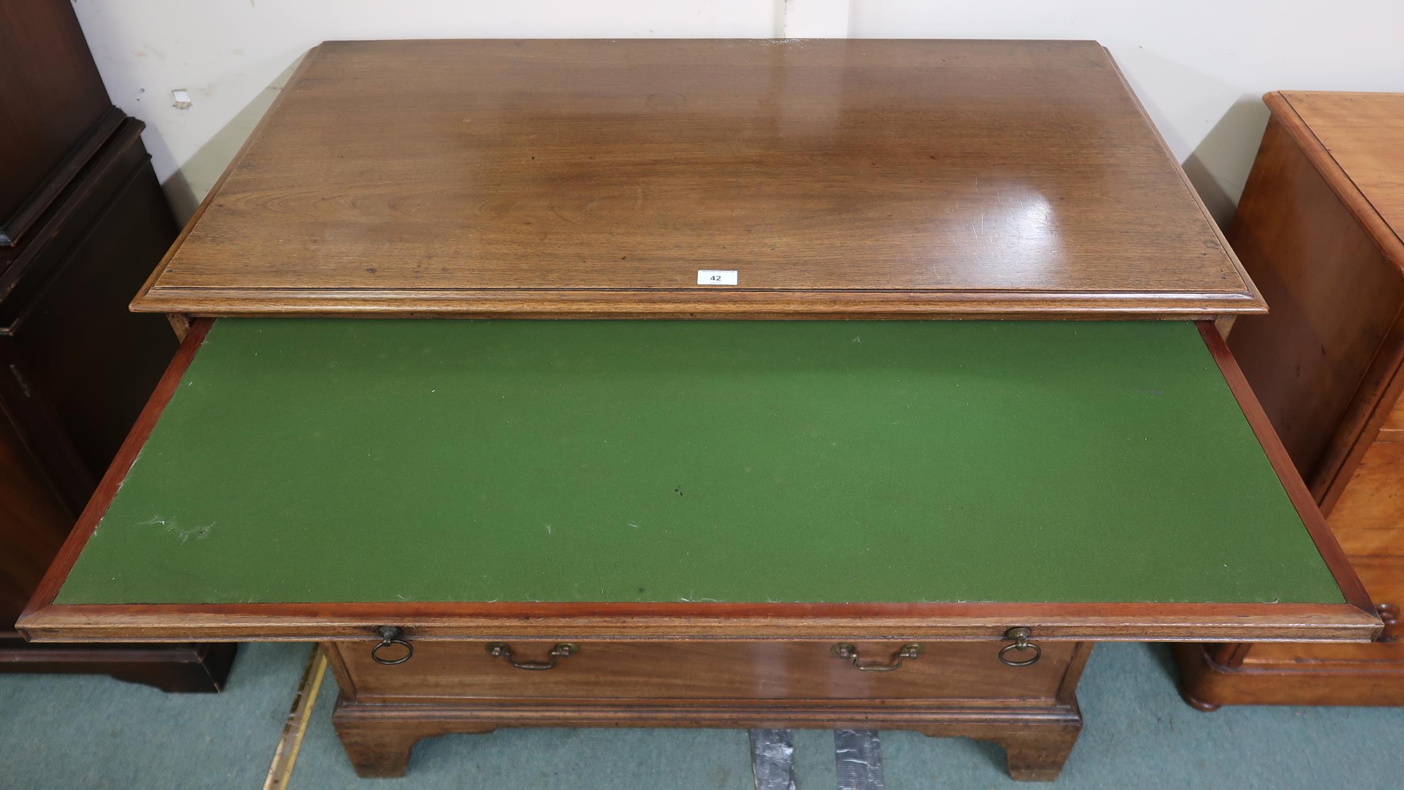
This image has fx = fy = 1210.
longest side of the green felt writing surface near 705,467: 98.4 cm
the drawer front near 703,675 length: 77.8 cm
camera depth of the green felt writing surface near 705,467: 105.1 cm
